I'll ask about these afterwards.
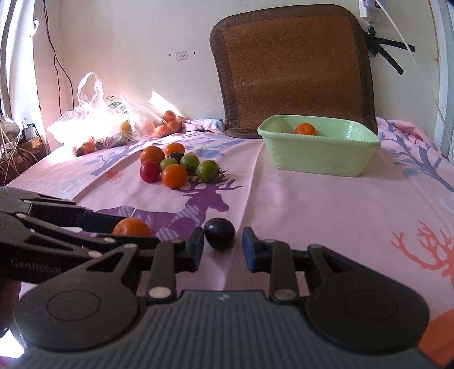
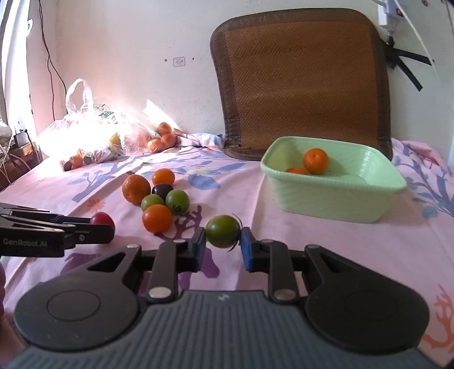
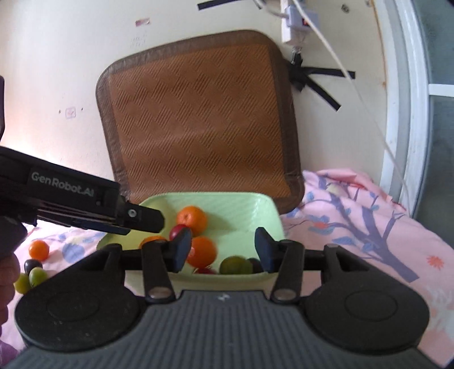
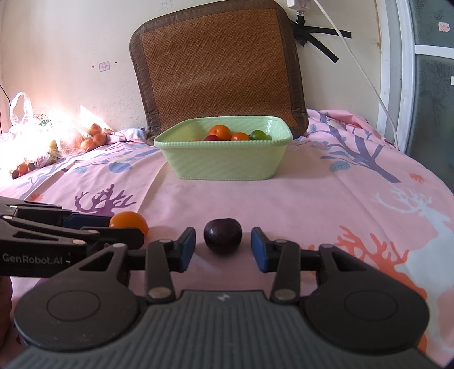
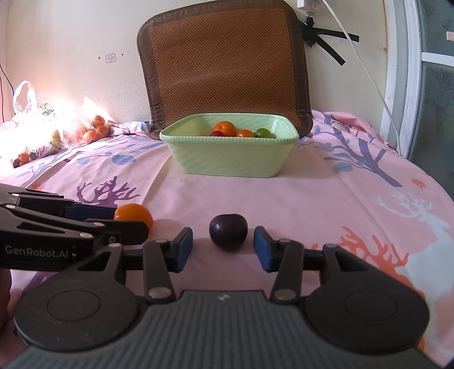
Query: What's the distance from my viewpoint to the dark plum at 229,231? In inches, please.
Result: 6 inches.
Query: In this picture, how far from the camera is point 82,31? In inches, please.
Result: 15 inches.
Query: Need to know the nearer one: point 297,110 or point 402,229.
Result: Point 402,229.
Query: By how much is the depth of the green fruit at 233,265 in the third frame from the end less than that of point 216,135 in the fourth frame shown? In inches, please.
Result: 7 inches.
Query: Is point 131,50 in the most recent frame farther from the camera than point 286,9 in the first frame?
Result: Yes.
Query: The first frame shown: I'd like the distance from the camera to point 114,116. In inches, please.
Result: 20 inches.
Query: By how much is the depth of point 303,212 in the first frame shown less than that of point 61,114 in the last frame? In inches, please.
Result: 8 inches.
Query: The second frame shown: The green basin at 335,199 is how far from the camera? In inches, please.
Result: 8 inches.
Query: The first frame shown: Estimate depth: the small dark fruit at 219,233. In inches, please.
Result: 6 inches.
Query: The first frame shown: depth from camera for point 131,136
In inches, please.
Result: 20 inches.
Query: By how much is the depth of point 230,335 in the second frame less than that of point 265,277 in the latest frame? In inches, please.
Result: 4 inches.
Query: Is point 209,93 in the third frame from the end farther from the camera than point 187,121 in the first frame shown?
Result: No.
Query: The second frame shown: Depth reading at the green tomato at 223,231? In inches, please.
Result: 5 inches.
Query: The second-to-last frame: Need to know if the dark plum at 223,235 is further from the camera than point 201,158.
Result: No.
